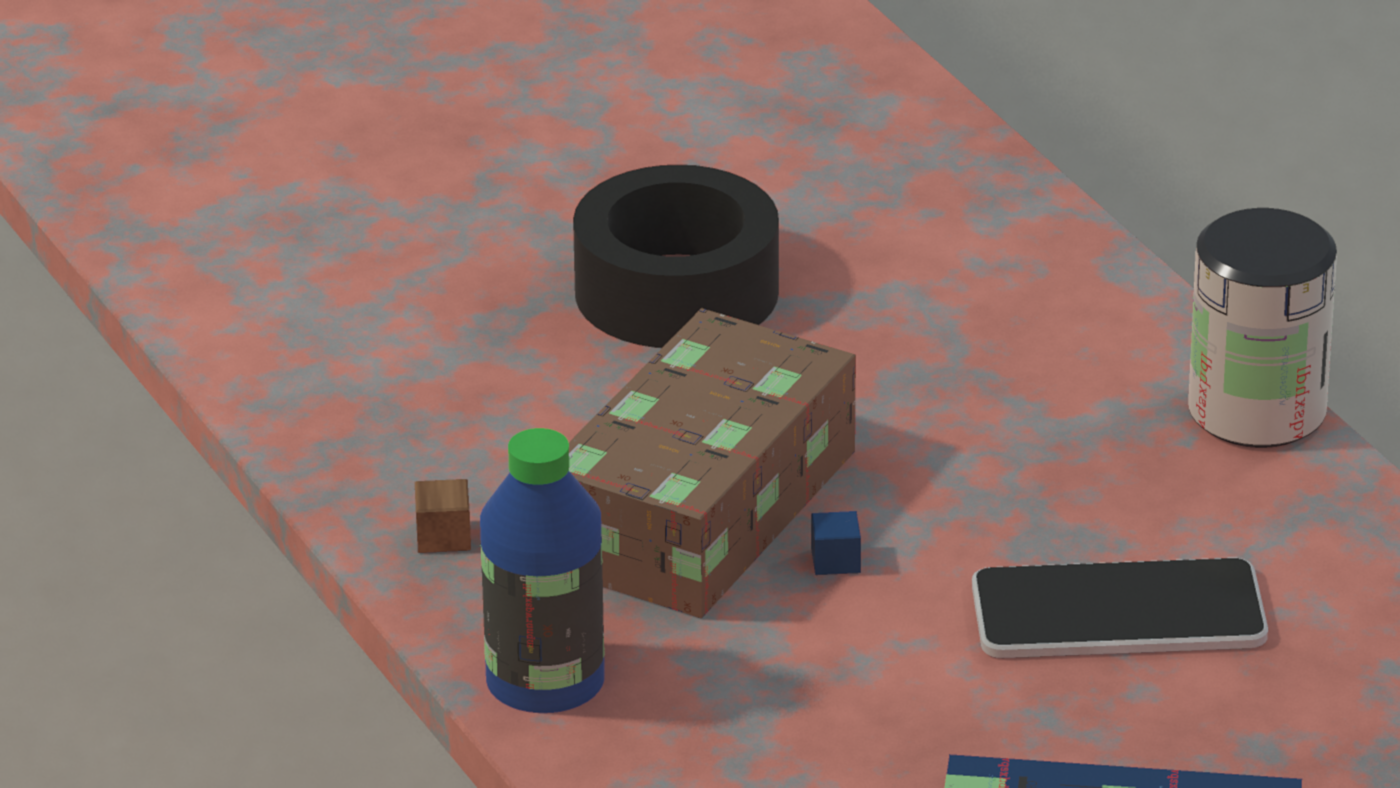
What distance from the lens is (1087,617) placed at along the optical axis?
2899mm

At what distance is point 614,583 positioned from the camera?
2931 mm

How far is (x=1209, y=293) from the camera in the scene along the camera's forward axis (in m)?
3.00

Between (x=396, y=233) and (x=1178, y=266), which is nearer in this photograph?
(x=396, y=233)

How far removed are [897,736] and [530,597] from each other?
0.644ft

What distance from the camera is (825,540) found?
293.2 centimetres

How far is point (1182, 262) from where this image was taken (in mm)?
4480

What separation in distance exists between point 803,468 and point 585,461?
0.13 meters

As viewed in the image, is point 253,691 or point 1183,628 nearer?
point 1183,628

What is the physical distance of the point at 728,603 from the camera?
2.92 m

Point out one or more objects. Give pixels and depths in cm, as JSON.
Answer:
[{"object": "bottle", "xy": [542, 581], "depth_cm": 280.4}, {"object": "cube", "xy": [442, 515], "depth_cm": 295.0}]

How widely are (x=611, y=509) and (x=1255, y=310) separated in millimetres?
360

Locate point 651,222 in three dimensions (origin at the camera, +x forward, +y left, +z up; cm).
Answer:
(318.1, 2.7, 9.6)

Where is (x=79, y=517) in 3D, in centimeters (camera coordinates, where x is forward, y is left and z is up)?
(420.8, 45.9, -9.1)

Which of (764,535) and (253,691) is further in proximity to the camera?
(253,691)

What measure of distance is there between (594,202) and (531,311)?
70mm

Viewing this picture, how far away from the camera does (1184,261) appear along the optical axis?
448.2cm

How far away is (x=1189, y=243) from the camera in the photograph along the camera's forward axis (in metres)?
4.50
